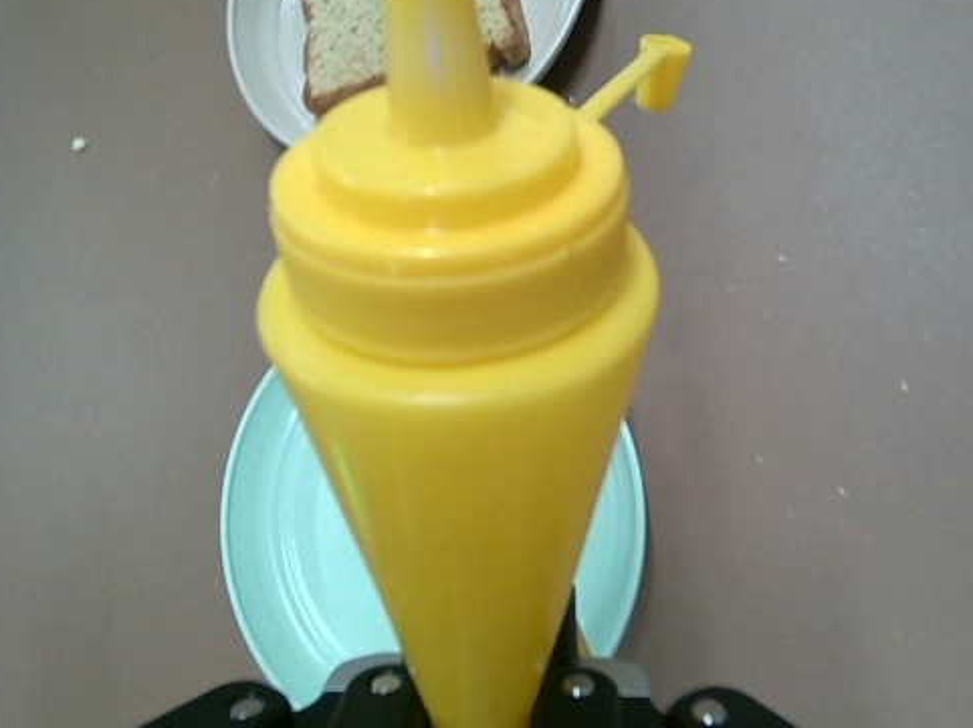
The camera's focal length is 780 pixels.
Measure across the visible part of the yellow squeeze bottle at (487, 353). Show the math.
True size ≈ 3.4 cm
Edges: (260, 294), (631, 391)
Size in pixels = sqrt((631 - 260)^2 + (391 - 294)^2) = 383 px
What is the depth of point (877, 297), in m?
0.303
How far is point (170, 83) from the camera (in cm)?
44.0
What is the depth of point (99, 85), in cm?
45.8
